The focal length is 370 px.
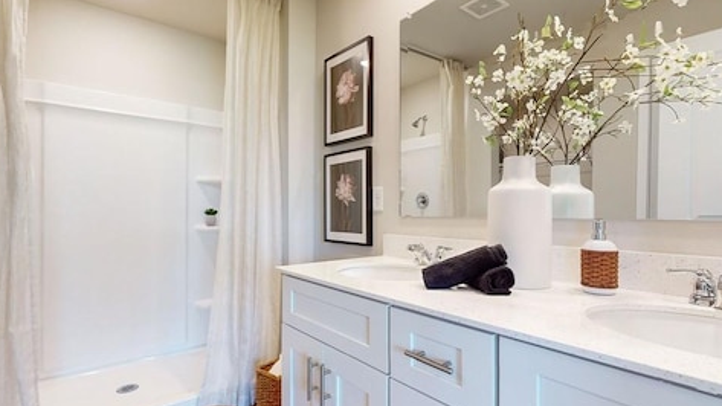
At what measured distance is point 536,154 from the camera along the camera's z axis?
44.6 inches

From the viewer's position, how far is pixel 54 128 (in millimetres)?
2235

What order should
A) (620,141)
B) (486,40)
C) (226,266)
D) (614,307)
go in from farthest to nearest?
(226,266)
(486,40)
(620,141)
(614,307)

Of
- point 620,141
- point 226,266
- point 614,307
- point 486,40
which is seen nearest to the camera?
point 614,307

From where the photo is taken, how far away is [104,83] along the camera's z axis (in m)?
2.41

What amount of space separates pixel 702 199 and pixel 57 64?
310 centimetres

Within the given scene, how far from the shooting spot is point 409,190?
1.61 meters

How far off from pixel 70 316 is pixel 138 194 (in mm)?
825

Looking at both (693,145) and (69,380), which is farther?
(69,380)

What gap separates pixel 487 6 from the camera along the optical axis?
1.32 metres

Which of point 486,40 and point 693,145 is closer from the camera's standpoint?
point 693,145

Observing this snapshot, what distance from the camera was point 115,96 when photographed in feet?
7.91

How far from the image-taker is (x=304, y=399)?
1.26 meters

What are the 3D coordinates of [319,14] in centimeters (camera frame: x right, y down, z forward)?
(-24, -111, 217)

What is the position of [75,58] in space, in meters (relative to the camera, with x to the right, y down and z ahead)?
(-1.76, -0.89, 2.32)

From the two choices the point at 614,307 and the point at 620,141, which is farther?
the point at 620,141

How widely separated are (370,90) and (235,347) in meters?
1.49

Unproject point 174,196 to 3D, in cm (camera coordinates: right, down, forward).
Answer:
(-132, -5, 267)

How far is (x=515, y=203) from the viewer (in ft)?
3.29

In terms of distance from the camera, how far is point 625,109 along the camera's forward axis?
98cm

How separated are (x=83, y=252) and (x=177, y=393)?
1070mm

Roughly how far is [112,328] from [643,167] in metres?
2.92

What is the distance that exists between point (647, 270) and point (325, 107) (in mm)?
1645
